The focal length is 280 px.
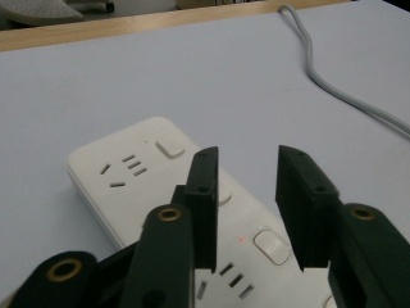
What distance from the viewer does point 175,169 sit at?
0.164 meters

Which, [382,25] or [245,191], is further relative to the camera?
[382,25]

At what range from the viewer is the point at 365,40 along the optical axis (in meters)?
0.398

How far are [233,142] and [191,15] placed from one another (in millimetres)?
288

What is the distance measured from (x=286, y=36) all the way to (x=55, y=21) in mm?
1464

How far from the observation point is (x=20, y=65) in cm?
27.4

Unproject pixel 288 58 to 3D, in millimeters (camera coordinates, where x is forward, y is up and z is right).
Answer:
(335, 117, 103)

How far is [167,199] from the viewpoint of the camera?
5.85 inches

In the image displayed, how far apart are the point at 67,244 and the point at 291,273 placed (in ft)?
0.396

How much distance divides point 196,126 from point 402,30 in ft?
1.432

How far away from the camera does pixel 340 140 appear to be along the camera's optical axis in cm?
23.9

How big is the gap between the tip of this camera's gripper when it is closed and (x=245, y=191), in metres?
0.047

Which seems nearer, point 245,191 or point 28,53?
point 245,191

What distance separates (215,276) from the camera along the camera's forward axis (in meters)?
0.124

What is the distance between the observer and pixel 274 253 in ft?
0.435

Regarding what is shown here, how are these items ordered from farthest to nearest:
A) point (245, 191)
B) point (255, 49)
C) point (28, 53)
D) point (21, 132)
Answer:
point (255, 49) → point (28, 53) → point (21, 132) → point (245, 191)

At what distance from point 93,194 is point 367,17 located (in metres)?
0.536

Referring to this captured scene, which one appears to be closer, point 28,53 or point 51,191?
point 51,191

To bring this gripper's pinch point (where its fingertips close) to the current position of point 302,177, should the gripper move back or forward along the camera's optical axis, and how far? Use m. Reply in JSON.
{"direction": "back", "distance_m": 0.033}

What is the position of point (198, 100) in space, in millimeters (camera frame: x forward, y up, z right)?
(260, 49, -6)

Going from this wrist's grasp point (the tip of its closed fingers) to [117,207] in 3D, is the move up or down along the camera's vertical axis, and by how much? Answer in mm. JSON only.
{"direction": "down", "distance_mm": 19}

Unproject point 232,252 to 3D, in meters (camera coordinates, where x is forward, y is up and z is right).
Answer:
(0.132, -0.047, 0.013)

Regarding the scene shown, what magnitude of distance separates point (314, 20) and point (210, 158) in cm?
43.9

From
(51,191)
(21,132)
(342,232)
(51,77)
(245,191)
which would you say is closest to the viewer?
(342,232)

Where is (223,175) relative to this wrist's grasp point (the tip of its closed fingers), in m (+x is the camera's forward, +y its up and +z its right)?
(0.051, -0.005, -0.004)

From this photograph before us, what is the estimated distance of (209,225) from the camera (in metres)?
0.077

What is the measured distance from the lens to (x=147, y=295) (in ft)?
0.157
